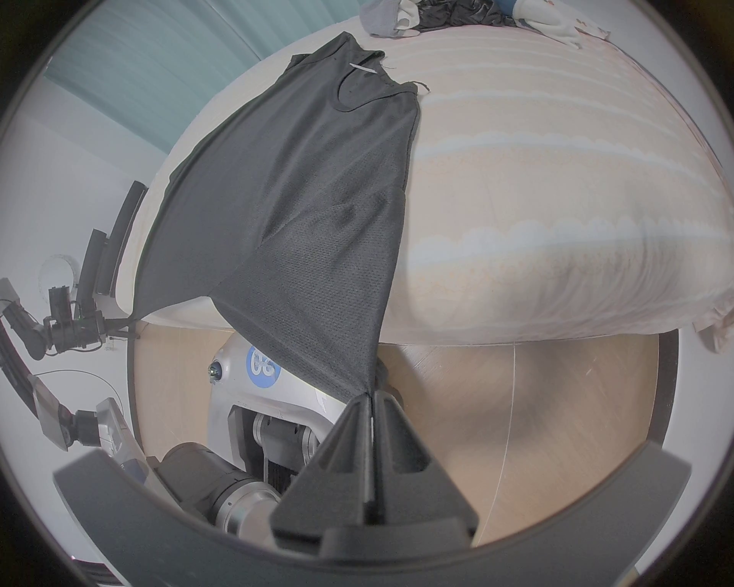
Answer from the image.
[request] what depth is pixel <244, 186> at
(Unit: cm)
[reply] 18.6
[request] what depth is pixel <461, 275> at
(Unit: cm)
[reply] 10.6
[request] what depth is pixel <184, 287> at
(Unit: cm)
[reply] 20.3
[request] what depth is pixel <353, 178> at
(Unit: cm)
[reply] 12.8
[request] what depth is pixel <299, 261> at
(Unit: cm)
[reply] 13.4
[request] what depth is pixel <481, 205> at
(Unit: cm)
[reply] 10.0
